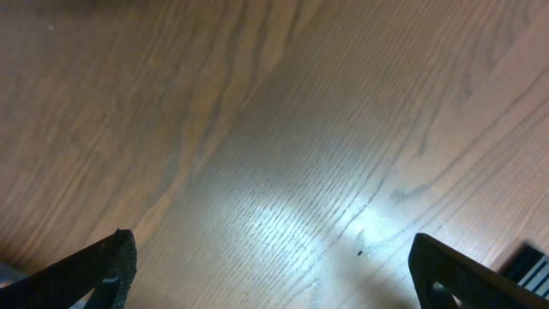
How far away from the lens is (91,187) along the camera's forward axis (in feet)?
0.81

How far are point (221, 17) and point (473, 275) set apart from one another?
23.5 centimetres

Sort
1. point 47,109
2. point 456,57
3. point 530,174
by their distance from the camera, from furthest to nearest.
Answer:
point 530,174 → point 456,57 → point 47,109

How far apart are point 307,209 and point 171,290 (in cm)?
16.3

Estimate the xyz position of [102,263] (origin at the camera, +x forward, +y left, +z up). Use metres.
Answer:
(0.078, 0.048, -0.031)

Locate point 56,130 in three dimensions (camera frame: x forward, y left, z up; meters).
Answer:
(0.231, 0.181, 0.020)

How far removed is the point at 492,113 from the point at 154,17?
34.3 cm

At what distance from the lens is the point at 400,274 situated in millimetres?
326

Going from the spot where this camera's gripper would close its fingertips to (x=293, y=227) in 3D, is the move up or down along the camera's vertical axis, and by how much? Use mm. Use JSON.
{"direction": "down", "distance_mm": 41}

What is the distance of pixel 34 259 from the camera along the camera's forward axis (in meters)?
0.26

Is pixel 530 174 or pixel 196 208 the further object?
pixel 530 174

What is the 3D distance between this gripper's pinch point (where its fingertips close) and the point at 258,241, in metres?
0.20

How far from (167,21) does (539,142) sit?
40.7cm

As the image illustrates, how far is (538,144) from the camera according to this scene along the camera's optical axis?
0.31 metres

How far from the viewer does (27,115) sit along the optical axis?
0.23 metres

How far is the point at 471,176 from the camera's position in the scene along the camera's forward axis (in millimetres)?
308

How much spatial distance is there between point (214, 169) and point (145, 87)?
9.2 centimetres

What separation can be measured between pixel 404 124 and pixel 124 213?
284 mm

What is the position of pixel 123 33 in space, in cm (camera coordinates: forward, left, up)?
(22.2, 12.0, 9.6)

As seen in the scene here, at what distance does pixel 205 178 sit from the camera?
0.26 metres

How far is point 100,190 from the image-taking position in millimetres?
249

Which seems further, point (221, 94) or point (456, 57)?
point (456, 57)

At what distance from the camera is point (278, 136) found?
0.860 feet

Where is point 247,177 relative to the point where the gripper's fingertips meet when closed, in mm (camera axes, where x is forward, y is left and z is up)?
(172, 23, 12)

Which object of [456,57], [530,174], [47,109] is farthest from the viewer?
[530,174]

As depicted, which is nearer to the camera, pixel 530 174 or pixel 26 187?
pixel 26 187

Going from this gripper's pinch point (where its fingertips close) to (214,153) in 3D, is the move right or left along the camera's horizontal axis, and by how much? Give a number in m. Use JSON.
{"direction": "left", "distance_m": 0.052}
